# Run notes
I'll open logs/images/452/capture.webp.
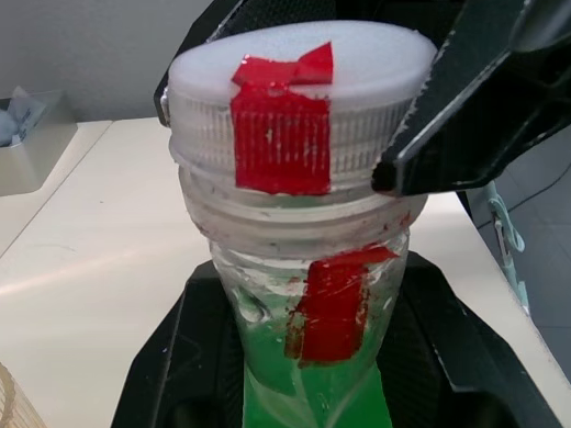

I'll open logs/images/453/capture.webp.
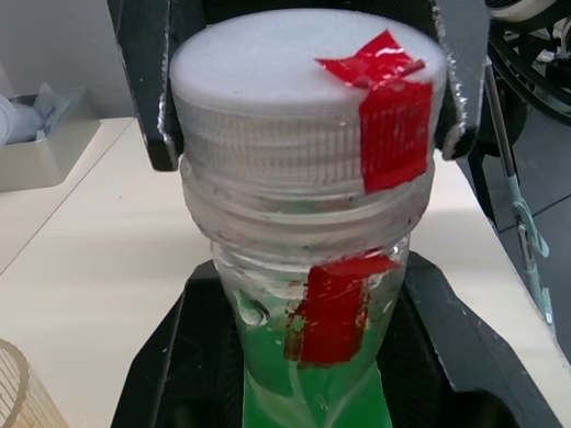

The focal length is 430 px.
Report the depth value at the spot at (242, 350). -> 7 cm
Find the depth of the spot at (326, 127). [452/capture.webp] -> 5 cm
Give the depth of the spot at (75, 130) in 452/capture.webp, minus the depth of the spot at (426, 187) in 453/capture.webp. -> 52 cm
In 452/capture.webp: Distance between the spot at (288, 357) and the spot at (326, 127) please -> 4 cm
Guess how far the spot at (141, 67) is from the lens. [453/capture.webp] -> 6 cm
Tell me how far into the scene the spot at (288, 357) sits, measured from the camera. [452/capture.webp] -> 7 cm
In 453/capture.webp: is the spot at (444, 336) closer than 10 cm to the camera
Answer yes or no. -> yes
